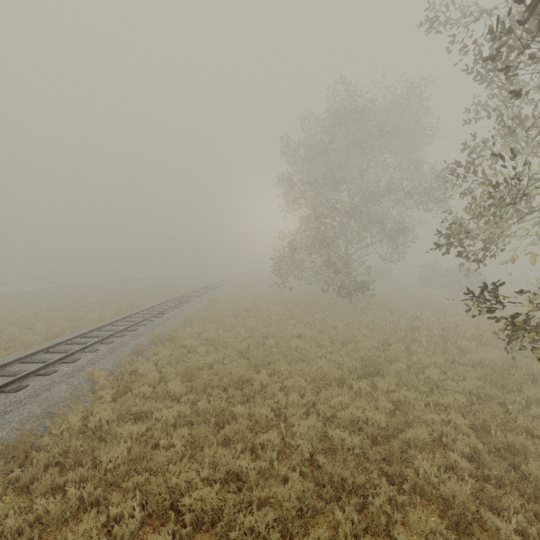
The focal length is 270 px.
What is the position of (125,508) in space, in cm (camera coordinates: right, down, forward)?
(-242, 399, 452)

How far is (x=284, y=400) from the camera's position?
7.49 meters

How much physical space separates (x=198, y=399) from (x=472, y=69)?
39.8 feet

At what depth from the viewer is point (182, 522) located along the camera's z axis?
173 inches

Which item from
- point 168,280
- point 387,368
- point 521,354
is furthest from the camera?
point 168,280

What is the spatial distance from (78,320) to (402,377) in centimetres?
1951

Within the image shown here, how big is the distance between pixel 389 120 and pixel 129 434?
82.4ft

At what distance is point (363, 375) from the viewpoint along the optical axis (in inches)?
378

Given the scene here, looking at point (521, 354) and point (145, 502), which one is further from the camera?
point (521, 354)

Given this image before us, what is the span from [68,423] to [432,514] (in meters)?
7.71

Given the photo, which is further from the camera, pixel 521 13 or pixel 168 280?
pixel 168 280

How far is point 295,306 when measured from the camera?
2241 centimetres

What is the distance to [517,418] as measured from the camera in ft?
22.7

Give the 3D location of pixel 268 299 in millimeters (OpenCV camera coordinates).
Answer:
(-120, 2756, 25562)

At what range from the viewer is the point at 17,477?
17.3 ft

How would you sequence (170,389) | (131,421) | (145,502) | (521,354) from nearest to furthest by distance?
(145,502) → (131,421) → (170,389) → (521,354)

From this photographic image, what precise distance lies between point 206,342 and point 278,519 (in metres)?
10.1

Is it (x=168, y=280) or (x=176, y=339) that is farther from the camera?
(x=168, y=280)

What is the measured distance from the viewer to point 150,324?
1564cm

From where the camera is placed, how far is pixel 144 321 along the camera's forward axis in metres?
16.3

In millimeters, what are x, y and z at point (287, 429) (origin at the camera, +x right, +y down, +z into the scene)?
(448, 4117, 6988)

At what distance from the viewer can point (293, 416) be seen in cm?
711
